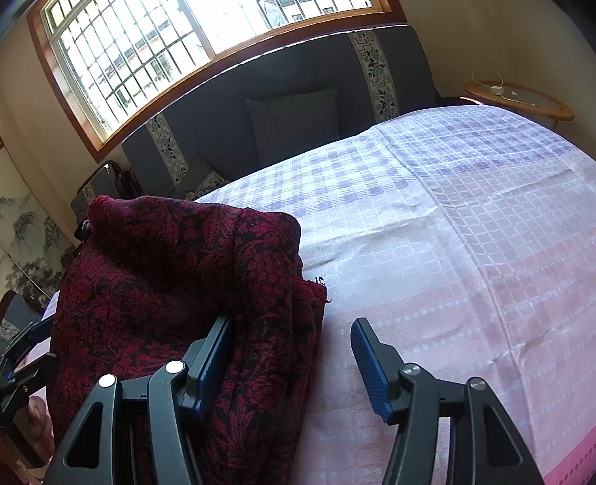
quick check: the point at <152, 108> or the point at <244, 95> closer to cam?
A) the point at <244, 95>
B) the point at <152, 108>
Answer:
A
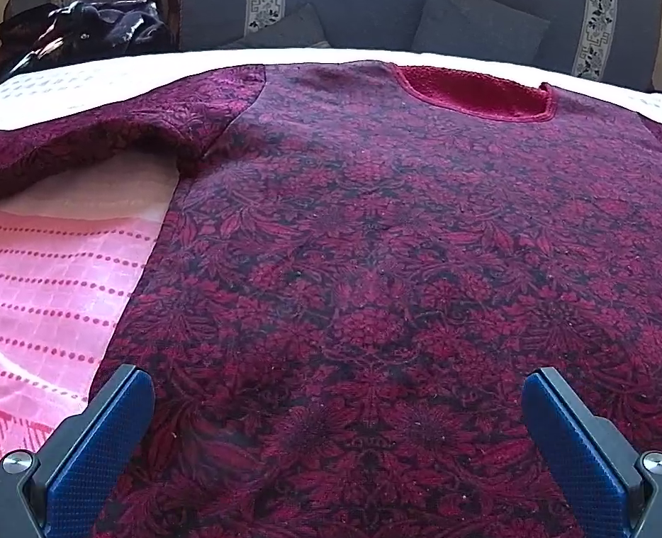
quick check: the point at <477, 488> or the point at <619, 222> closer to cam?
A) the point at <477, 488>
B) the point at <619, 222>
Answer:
A
